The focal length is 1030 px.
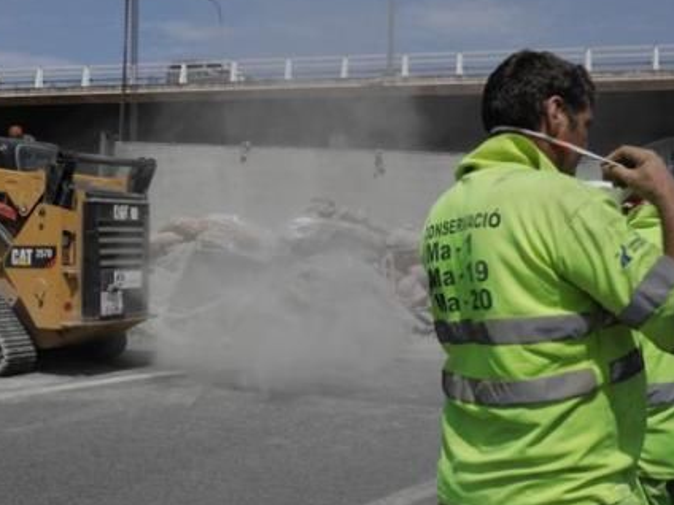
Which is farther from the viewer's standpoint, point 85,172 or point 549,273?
point 85,172

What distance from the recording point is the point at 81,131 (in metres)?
32.7

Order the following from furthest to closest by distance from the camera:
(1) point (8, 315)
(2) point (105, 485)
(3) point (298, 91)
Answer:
(3) point (298, 91), (1) point (8, 315), (2) point (105, 485)

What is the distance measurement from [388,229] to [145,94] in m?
15.2

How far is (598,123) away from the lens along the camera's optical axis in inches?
1191

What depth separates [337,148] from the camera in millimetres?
18870

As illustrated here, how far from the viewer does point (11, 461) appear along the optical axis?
6.61 metres

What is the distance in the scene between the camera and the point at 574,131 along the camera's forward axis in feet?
7.90

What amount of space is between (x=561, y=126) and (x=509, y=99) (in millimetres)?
133

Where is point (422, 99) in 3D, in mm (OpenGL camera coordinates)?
(2373, 4366, -29427)

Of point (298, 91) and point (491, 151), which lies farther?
point (298, 91)

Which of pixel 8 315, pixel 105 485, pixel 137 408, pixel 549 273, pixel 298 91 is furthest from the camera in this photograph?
pixel 298 91

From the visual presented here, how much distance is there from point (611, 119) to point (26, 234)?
22.8 m

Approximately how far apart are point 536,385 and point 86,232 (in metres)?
8.51

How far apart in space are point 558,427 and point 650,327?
27 cm

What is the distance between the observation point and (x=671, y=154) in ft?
42.2

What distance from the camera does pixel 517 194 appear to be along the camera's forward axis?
2171 mm

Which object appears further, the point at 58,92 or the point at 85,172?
the point at 58,92

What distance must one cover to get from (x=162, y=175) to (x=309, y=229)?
382 cm

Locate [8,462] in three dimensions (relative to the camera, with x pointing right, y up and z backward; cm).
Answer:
(-214, -137, -656)

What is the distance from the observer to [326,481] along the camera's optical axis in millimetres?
6353

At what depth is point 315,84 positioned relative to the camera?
28537 millimetres

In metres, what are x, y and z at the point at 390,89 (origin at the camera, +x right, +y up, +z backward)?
(1.43, 4.49, -28.39)
